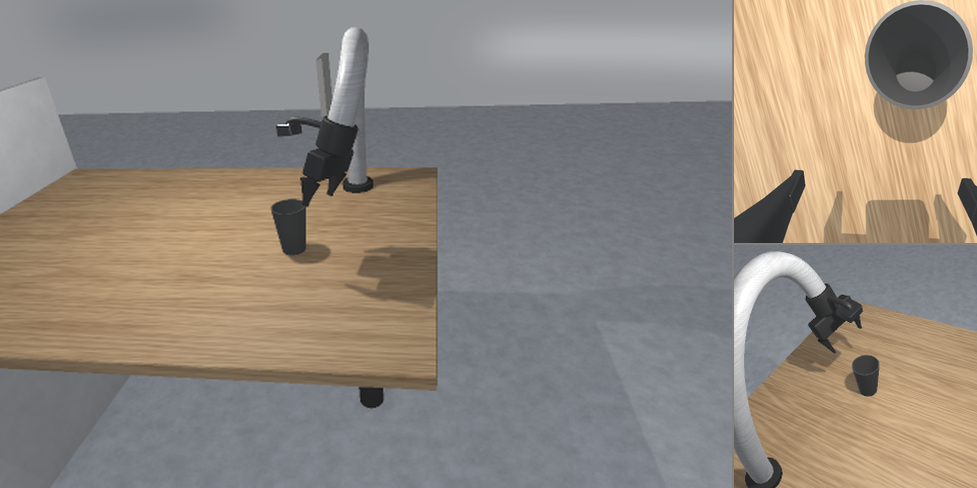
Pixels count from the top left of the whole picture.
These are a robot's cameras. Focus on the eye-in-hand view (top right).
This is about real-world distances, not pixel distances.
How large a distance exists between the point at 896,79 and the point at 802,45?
5.59 inches

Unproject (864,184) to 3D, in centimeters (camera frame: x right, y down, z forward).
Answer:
(1.3, 9.0, 29.7)

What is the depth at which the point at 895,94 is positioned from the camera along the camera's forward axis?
0.609 feet

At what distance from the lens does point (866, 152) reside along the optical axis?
0.290 meters

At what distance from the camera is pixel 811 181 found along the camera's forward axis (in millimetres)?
321

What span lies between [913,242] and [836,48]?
0.292 meters

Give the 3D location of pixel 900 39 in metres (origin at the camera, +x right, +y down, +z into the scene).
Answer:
(0.045, -0.082, 0.203)

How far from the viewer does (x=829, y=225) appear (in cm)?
32.2

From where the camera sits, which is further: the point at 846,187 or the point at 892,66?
the point at 846,187

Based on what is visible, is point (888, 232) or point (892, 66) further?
point (888, 232)

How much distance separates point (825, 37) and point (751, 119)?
0.173 metres

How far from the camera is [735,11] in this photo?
319 millimetres

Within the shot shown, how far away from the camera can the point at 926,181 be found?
0.890ft

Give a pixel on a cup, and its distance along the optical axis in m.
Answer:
(918,54), 0.250 m

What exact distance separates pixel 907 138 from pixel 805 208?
0.196 meters

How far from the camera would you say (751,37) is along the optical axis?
1.041 ft

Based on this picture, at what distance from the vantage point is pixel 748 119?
33.8 centimetres
